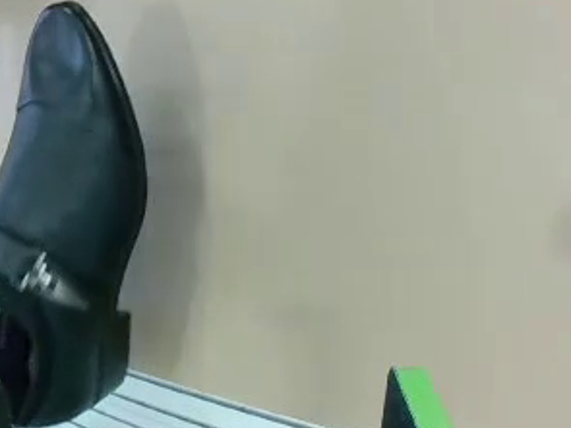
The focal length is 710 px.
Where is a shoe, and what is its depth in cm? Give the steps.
Position in the image: (51, 244)
Endpoints: (31, 424), (81, 6)
Apparent size = √((81 − 31)² + (424 − 6)²) = 421 px
Real size ≈ 26.5 cm
Distance = focal length × real size ÷ apparent size = 710 × 26.5 ÷ 421 = 44.7 cm
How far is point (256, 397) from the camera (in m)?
0.450
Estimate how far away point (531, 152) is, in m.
0.315
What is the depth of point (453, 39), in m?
0.337
